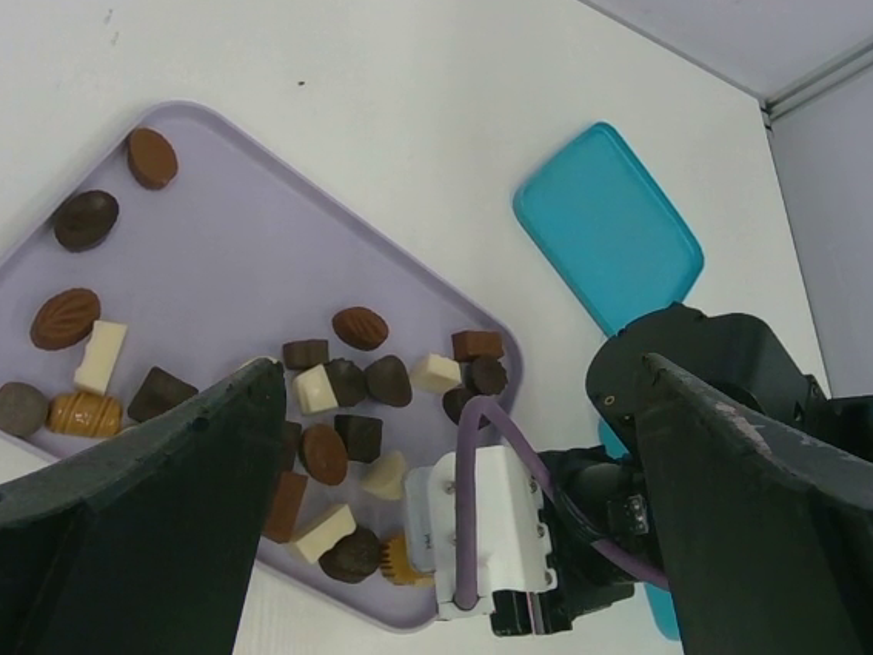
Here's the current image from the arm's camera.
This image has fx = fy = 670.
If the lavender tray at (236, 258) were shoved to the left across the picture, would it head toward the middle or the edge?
The edge.

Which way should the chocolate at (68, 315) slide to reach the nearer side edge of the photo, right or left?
Left.

